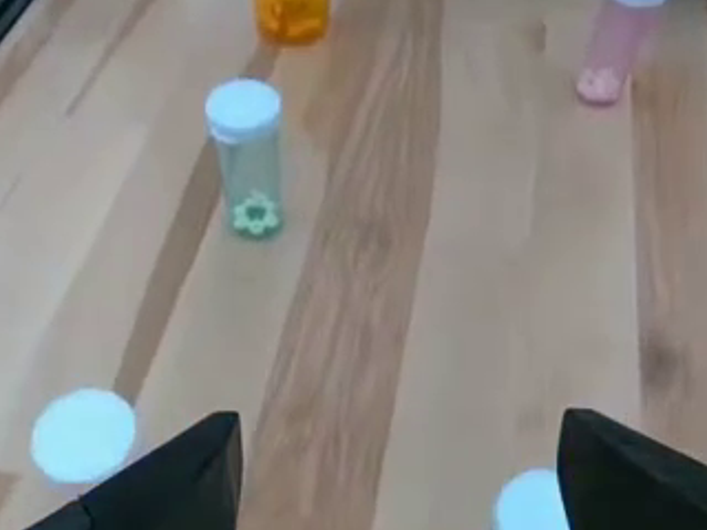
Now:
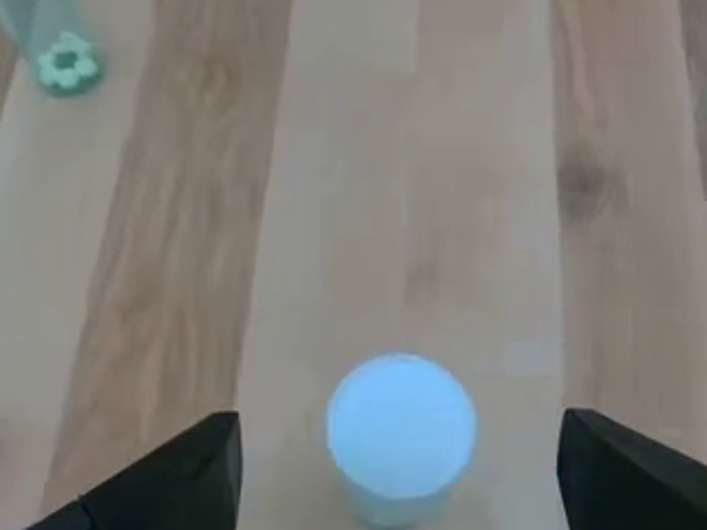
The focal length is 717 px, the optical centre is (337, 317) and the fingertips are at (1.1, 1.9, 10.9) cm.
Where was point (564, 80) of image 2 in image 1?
[645, 276]
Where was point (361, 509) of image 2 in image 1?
out of view
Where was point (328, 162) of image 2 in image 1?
[457, 319]
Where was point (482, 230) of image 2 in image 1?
[578, 388]
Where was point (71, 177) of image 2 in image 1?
[253, 303]
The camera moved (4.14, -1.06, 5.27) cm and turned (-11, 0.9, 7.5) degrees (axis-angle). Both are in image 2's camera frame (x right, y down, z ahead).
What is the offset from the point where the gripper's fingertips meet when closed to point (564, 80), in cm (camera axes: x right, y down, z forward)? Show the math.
In image 1: (645, 276)
Lens distortion: small
Corrected for the turn = (645, 276) rotated by (11, -0.9, -7.5) degrees = (625, 95)
Shift in x = 625 - 564 = 61 px
Pixels from centre = 625 - 337 = 288 px
Depth = (focal length * move right - pixels from centre * move ahead) / shift = (717 * 4.14 - 288 * 5.27) / 61 = (2968.38 - 1517.76) / 61 = 1450.62 / 61 = 23.8 cm
Right of the camera = (x - centre x) * depth / focal length = (564 - 337) * 23.8 / 717 = 7.5 cm
Down from the camera = (y - centre y) * depth / focal length = (80 - 317) * 23.8 / 717 = -7.9 cm
From the fingertips = (right, down, depth) - fingertips = (7.5, -7.9, 23.8) - (1.1, 1.9, 10.9) = (6.4, -9.8, 12.9) cm
Between the fingers? no
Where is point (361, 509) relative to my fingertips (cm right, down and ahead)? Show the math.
In image 1: out of view, so can't triangulate
Depth ≈ 17.2 cm
Right of the camera = (x - centre x) * depth / focal length = (361 - 337) * 17.2 / 717 = 0.6 cm
Down from the camera = (y - centre y) * depth / focal length = (509 - 317) * 17.2 / 717 = 4.6 cm
From the fingertips = (right, down, depth) - fingertips = (0.6, 4.6, 17.2) - (1.1, 1.9, 10.9) = (-0.5, 2.7, 6.3) cm
Between the fingers? no
